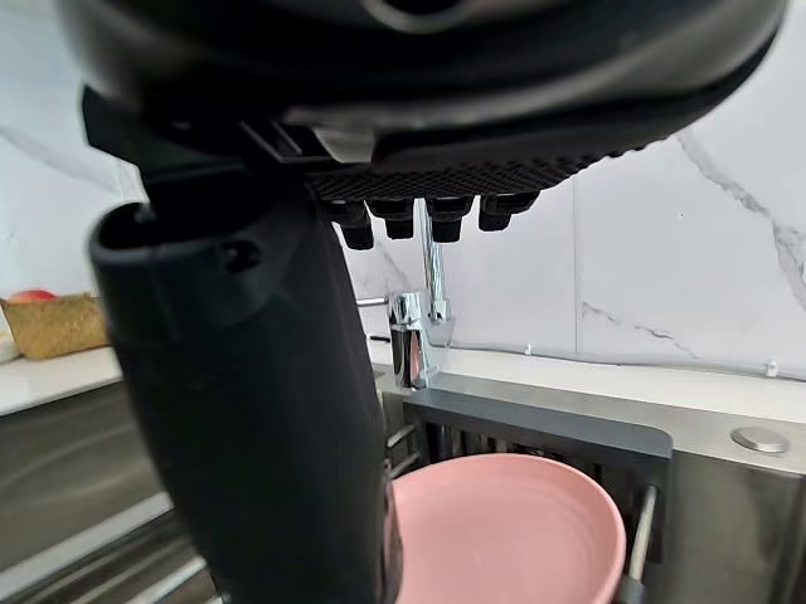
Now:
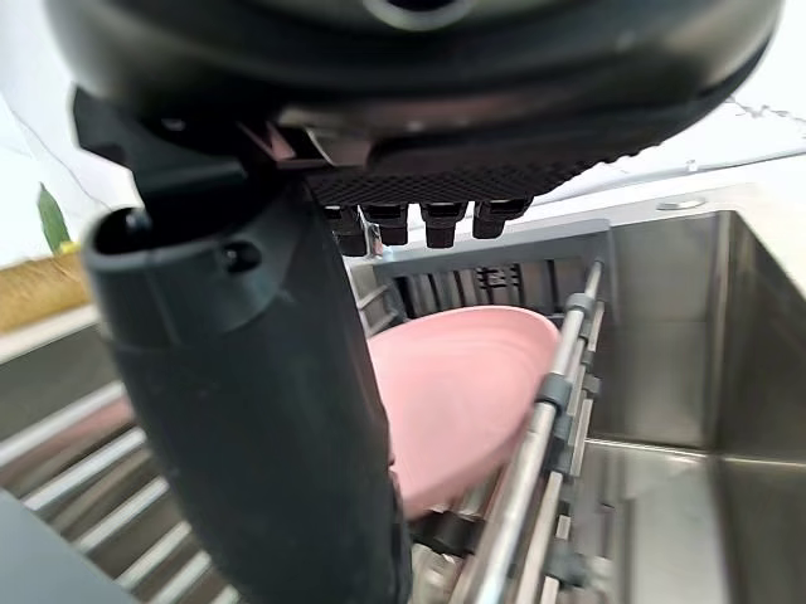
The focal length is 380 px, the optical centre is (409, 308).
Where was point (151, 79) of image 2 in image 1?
on the gripper
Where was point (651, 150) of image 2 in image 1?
[725, 342]
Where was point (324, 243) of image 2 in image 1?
on the gripper
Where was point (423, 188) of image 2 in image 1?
on the gripper
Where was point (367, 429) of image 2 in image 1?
on the gripper
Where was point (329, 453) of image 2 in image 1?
on the gripper
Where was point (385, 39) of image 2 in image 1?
on the gripper
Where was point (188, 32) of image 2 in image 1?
on the gripper
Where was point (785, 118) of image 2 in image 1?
out of view
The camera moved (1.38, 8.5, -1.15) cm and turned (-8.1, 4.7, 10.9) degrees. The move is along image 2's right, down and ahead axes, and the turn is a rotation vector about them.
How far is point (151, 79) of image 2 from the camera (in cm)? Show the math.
Same point in image 1: it moves with the camera, so can't triangulate
Estimated depth ≈ 4.3 cm
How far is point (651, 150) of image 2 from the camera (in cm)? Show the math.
Same point in image 1: (725, 342)
Lens distortion: small
With the camera's turn undone = (725, 342) rotated by (8.1, -4.7, -10.9) degrees = (674, 234)
Parallax in y = 234 - 150 = 84 px
Pixels from centre = 234 - 308 = -74 px
Depth = (focal length × move down - pixels from centre × move ahead) / parallax = (380 × 8.5 - (-74) × (-1.15)) / 84 = (3230 - 85.1) / 84 = 3144.9 / 84 = 37.4 cm
